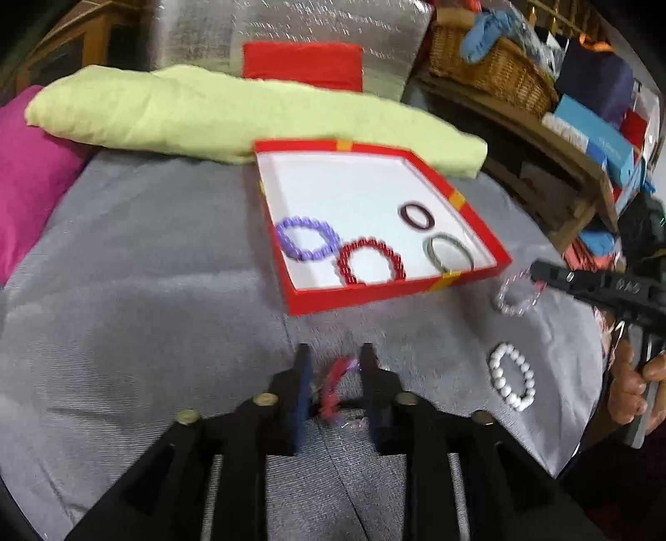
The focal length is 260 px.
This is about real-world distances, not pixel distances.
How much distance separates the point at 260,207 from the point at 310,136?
0.526 feet

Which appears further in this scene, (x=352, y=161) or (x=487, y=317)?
(x=352, y=161)

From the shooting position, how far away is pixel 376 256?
9.14 inches

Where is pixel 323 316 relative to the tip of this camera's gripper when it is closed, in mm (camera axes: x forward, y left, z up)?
(58, 6, 12)

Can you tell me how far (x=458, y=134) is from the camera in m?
0.444

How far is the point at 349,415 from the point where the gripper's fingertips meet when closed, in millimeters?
48

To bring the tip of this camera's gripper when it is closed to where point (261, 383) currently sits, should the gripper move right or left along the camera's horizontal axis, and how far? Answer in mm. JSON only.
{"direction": "left", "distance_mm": 44}

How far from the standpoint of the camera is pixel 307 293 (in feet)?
0.537

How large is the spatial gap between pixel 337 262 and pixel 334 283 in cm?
2.0

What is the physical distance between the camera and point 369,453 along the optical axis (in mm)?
129

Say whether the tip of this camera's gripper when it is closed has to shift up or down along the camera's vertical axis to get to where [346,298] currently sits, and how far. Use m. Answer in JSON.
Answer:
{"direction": "up", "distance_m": 0.026}

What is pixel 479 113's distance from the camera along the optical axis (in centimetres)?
57.2

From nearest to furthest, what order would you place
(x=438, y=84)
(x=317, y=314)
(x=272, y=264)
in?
1. (x=317, y=314)
2. (x=272, y=264)
3. (x=438, y=84)

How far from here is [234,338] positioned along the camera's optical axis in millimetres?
161

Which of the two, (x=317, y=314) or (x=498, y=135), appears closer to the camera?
(x=317, y=314)

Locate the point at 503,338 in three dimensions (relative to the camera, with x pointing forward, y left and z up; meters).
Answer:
(0.208, -0.168, -0.052)

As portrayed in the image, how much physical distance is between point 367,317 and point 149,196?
278mm

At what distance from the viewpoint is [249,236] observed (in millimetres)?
227

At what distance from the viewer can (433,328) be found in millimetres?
200

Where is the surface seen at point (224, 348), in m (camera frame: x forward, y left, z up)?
(0.155, 0.071, -0.041)

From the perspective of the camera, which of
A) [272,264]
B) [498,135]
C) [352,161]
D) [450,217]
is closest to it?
[272,264]

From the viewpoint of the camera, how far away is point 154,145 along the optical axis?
0.240 m

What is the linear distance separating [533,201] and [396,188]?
68.8cm

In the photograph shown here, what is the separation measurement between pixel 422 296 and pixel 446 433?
16.5 centimetres

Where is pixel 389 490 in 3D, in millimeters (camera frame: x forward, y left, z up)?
(116, -35, -125)

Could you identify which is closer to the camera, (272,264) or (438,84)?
(272,264)

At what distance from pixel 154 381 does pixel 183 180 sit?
0.249 m
